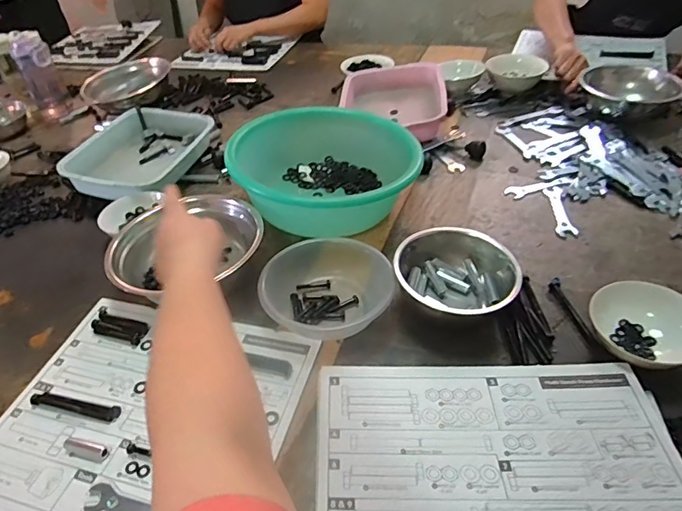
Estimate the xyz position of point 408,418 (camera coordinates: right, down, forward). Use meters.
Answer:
(0.078, 0.196, 0.547)

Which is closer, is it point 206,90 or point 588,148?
point 588,148

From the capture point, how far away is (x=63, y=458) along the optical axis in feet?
1.776

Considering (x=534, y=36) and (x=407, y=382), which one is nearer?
(x=407, y=382)

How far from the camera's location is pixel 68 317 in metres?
0.745

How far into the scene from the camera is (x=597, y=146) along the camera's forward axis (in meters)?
1.053

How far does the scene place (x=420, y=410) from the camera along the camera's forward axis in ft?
1.821

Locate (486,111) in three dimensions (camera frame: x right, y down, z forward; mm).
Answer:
(357, -351, 1236)

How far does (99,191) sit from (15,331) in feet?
1.138

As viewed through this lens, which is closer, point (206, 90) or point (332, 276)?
point (332, 276)

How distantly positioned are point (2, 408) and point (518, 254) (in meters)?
0.826

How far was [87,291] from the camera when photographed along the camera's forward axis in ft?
2.611

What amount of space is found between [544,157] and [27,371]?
3.482 ft

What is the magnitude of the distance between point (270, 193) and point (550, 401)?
1.636ft

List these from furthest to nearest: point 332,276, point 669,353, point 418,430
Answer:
1. point 332,276
2. point 669,353
3. point 418,430

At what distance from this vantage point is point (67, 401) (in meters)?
0.598

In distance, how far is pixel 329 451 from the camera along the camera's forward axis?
511 mm

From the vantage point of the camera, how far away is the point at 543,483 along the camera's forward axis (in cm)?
48.8

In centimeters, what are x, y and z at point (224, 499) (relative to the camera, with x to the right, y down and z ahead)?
(-5.7, 12.0, 21.7)

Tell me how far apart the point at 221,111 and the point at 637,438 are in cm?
122.7

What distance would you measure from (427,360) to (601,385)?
20.7 cm

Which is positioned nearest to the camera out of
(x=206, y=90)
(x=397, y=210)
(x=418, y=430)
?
(x=418, y=430)

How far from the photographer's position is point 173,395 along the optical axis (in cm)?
27.6
